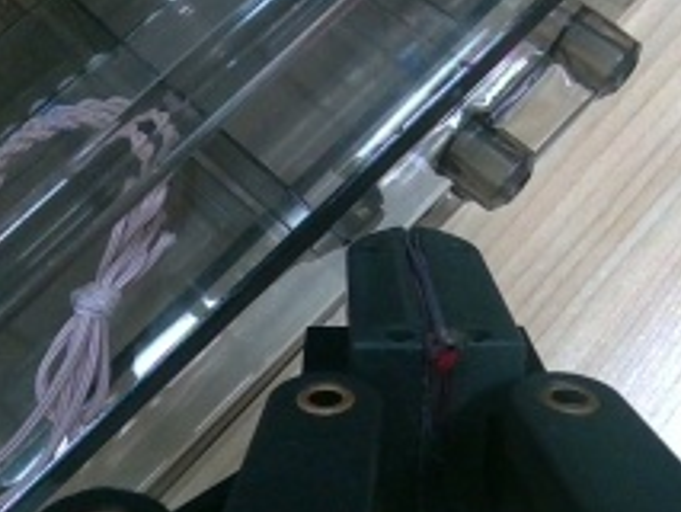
How much extra depth does the spot at (493, 222) have over the spot at (519, 507)? Reply in plain English.
It's 116 mm deeper.
Need depth of the spot at (279, 436) from the camera. Reply in plain English.
The spot at (279, 436) sits about 68 mm away.
If I'm looking through this camera, how far away is the spot at (286, 430)? Reply in plain English.
Around 68 mm.
Estimate, in the real 3D scene, the distance from the spot at (650, 411) to the spot at (286, 430). Reply in plain English.
Just about 132 mm.
For my depth test, please say which of the spot at (302, 404) and the spot at (650, 411) is the farther object. Reply in plain English.
The spot at (650, 411) is the more distant one.
